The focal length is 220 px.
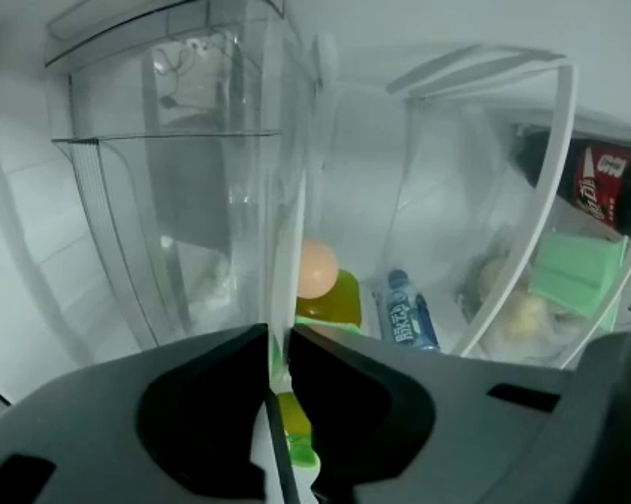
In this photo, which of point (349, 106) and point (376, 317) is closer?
point (349, 106)

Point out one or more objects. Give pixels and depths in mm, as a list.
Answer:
- egg (319, 269): 147 mm

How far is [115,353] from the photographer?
16.8 cm

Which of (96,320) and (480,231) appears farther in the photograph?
(480,231)

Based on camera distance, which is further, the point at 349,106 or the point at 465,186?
the point at 465,186

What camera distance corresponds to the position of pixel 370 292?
19.30 inches

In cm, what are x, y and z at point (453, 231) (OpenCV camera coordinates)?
(27.5, -3.5, 42.0)

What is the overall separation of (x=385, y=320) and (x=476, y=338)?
26.3 centimetres

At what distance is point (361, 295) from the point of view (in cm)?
48.1

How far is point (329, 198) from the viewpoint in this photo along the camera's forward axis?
1.314 ft

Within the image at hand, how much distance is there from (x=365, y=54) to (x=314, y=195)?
0.259m

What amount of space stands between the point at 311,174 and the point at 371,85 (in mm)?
172

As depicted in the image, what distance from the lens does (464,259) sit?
1.487 ft

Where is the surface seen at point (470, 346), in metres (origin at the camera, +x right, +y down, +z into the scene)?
(0.131, 0.082, 0.173)

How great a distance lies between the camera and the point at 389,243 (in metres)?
0.443

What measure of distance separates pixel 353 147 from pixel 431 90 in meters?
0.149

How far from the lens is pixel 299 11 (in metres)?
0.082

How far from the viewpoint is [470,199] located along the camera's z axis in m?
0.385
